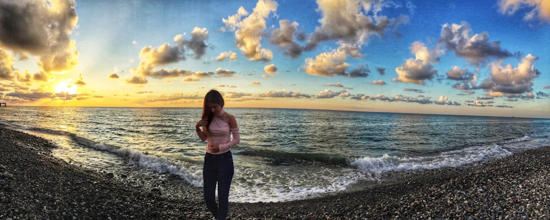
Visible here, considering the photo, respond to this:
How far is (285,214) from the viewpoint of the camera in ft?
24.6

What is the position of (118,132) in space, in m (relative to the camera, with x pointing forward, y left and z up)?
(30.59, 19.05, -2.78)

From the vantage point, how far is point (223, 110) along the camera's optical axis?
478 cm

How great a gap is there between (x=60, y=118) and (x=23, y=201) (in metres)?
69.8

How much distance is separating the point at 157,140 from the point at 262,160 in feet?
43.9

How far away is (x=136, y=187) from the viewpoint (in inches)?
401

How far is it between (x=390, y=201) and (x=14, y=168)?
476 inches

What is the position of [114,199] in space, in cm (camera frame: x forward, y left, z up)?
(761, 485, -272)

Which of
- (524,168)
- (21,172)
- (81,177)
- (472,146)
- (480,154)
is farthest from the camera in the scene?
(472,146)

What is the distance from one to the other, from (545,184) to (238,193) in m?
10.2

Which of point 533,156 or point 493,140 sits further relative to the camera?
point 493,140

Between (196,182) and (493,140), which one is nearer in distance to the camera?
(196,182)

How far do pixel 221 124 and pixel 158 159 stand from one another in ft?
39.8

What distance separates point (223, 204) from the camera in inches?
194

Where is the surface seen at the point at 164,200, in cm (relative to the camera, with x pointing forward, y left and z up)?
(880, 386, -317)

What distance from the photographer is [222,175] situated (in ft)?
15.3

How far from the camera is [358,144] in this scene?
25328mm

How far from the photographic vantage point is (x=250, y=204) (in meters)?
8.74

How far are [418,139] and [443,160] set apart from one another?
15.0m

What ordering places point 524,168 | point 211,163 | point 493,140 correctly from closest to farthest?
point 211,163
point 524,168
point 493,140

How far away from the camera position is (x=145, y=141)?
24.0m

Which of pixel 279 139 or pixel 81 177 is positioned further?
pixel 279 139

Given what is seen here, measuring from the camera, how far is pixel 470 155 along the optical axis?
64.9 ft
